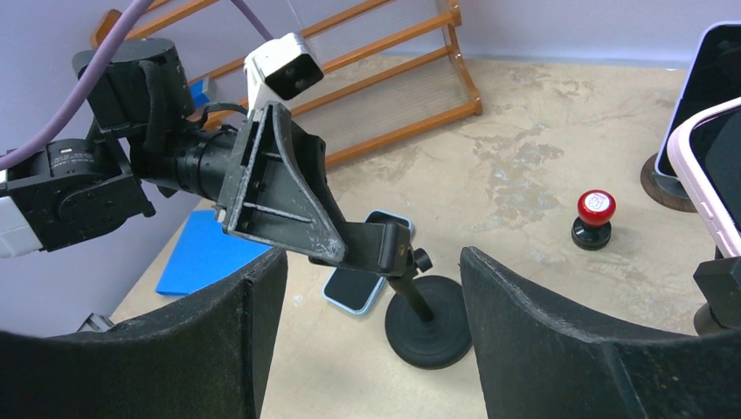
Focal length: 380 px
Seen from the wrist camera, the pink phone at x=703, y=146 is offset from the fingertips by 0.125 m to the right.
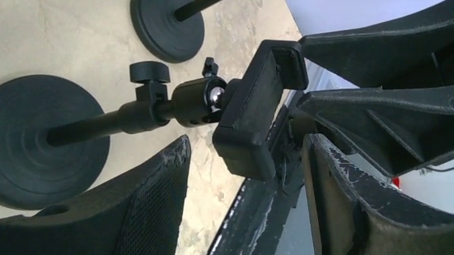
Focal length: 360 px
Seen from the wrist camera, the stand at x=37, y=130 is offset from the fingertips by 0.180 m to the left.
